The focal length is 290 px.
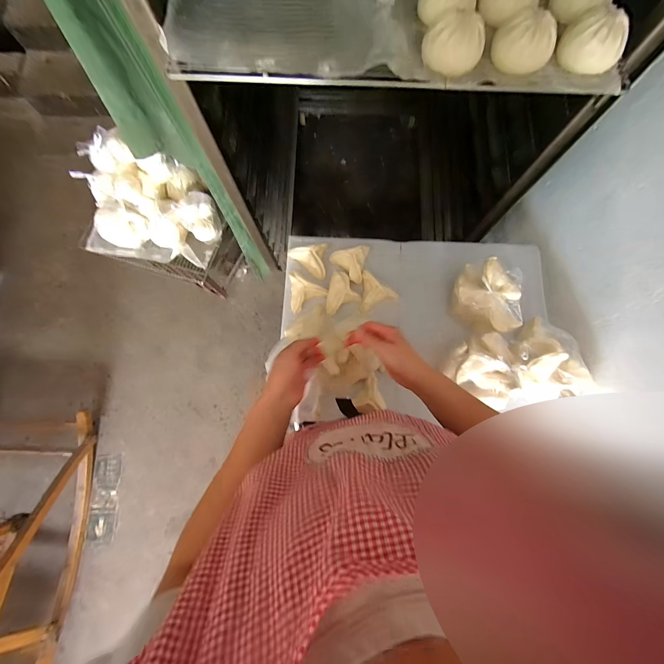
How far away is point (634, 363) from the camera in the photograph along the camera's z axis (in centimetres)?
58.3

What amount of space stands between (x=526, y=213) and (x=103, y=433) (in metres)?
1.88

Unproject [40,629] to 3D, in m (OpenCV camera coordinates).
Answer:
(-1.103, 1.125, 1.096)

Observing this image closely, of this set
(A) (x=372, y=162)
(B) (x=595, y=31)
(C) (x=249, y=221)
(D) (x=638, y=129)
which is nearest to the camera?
(B) (x=595, y=31)

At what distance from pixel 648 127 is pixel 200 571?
3.164 feet

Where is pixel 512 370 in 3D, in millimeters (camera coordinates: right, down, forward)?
(383, 81, 613)

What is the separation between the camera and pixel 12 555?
0.92 meters

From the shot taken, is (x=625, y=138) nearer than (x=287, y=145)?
Yes

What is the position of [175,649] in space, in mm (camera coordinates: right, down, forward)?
(-84, 170, 155)

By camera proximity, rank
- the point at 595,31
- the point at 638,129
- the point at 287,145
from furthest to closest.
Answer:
1. the point at 287,145
2. the point at 638,129
3. the point at 595,31

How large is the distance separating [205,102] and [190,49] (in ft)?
0.47

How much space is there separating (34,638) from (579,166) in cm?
233.6

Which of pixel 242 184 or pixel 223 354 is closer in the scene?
pixel 242 184

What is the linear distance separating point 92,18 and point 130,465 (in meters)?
1.48

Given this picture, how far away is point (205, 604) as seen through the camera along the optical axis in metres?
0.18

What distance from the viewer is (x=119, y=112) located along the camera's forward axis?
0.63m

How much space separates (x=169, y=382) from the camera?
1.38 metres

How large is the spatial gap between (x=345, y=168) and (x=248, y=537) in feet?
6.01

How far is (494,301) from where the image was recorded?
2.223 feet

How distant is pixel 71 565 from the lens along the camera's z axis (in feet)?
3.98

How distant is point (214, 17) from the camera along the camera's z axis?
0.47m

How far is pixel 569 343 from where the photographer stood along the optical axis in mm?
640

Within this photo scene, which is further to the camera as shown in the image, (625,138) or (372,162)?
(372,162)
